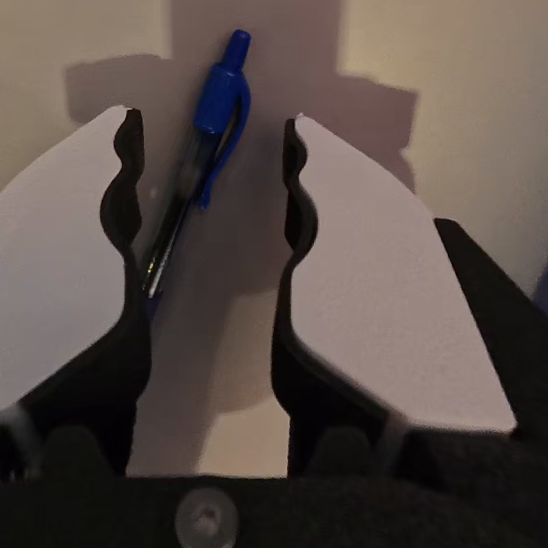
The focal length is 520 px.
From the viewpoint of this photo, the spot at pixel (528, 373) is 0.075 m away.
The Euclidean distance from the spot at pixel (241, 29) to the spot at pixel (528, 373) measures 0.108 m.
Along the viewing axis, the spot at pixel (241, 29) lies beyond the spot at pixel (15, 253) by 0.056 m.
The image puts the spot at pixel (522, 241) at a depth of 0.168 m.
